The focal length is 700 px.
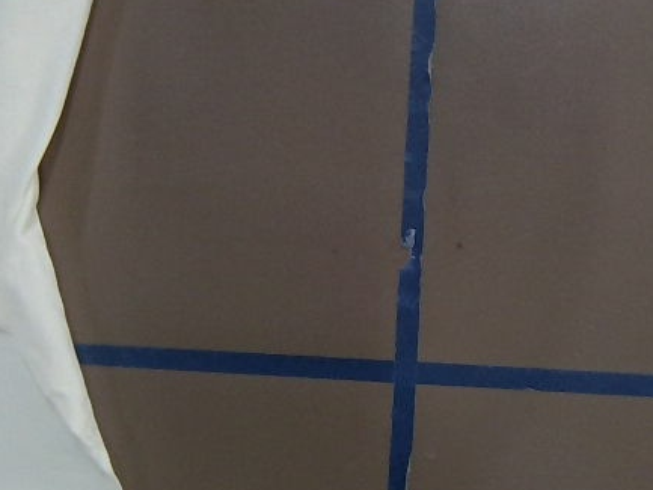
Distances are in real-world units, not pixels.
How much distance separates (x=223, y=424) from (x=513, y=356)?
13.3cm

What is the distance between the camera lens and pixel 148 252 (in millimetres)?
320

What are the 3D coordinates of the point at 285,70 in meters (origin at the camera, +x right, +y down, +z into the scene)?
(-0.018, -0.078, 0.314)

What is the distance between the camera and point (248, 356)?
31.4cm

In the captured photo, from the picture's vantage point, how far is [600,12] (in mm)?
298

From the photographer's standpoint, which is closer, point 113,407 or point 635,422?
point 635,422

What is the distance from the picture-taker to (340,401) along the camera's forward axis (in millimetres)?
310

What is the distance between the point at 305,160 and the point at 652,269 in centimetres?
15.8

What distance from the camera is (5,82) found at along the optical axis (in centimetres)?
32.9

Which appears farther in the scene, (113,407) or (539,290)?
(113,407)

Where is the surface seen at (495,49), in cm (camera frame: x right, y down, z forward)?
(7.3, -8.5, 30.3)

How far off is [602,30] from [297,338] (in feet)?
0.617

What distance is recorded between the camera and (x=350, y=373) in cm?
30.9

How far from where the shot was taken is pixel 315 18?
31.2cm

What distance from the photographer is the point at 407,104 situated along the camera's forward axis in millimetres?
307

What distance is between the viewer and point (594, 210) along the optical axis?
29.7cm

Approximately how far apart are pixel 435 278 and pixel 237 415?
10.8cm

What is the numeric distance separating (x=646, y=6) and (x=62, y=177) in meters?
0.268

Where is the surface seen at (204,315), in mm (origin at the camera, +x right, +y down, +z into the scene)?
(-55, 32, 317)

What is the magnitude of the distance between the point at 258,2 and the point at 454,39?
88 millimetres
